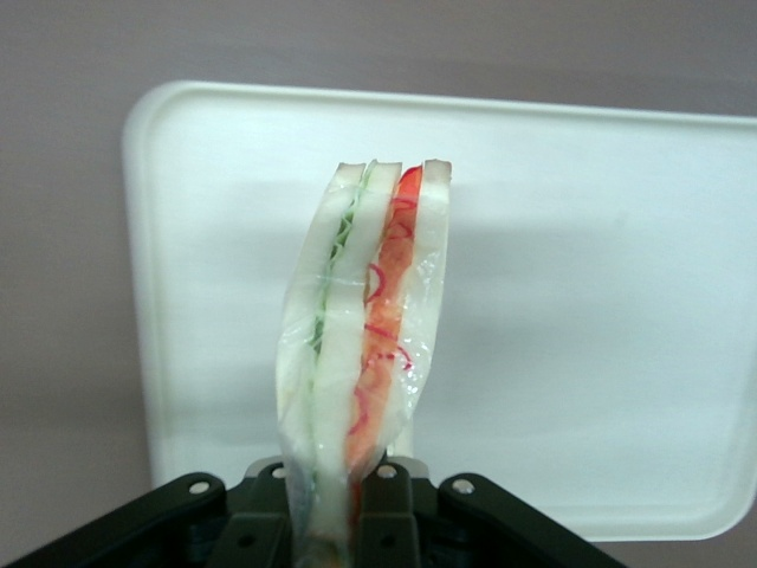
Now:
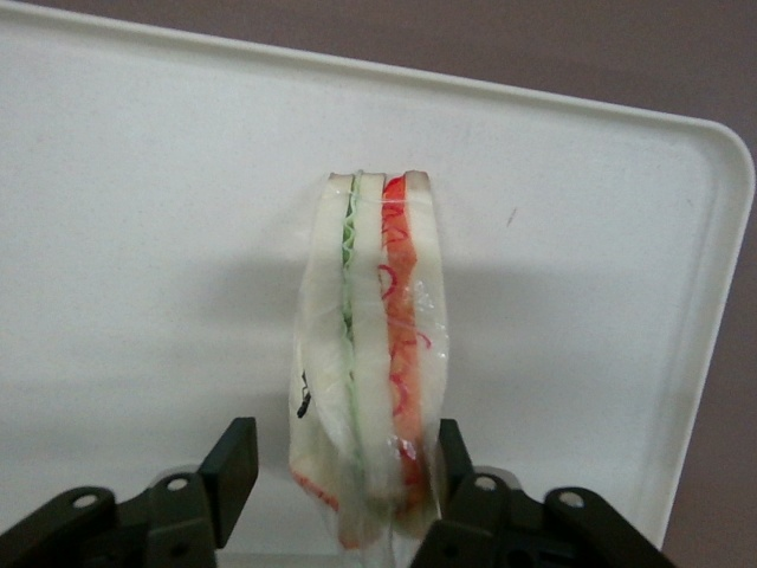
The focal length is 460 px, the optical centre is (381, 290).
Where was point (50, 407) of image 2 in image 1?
[254, 396]
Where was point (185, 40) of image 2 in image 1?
[352, 97]
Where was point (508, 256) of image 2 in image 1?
[618, 252]
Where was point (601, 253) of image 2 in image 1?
[700, 244]
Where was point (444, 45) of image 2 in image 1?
[564, 78]
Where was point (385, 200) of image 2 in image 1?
moved
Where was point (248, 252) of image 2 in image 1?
hidden
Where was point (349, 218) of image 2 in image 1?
moved
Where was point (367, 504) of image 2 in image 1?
moved
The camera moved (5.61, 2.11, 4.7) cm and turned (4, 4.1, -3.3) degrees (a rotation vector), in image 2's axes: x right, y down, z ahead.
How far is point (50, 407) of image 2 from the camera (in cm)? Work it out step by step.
In image 1: (254, 396)
Lens distortion: small
With the camera's turn undone = (254, 396) rotated by (-4, -4.1, 3.3) degrees = (208, 425)
Parallax in x = 208 - 50 = 158 px
Pixels from centre = 208 - 381 = -173 px
Depth = (focal length * move right - pixels from centre * move ahead) / parallax = (460 * 5.61 - (-173) * 4.7) / 158 = (2580.6 - (-813.1)) / 158 = 3393.7 / 158 = 21.5 cm
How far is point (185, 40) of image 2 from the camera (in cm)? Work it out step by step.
In image 1: (352, 97)
Lens distortion: small
With the camera's turn undone = (352, 97) rotated by (-4, -4.1, 3.3) degrees = (330, 130)
Parallax in x = 330 - 185 = 145 px
Pixels from centre = 330 - 381 = -51 px
Depth = (focal length * move right - pixels from centre * move ahead) / parallax = (460 * 5.61 - (-51) * 4.7) / 145 = (2580.6 - (-239.7)) / 145 = 2820.3 / 145 = 19.5 cm
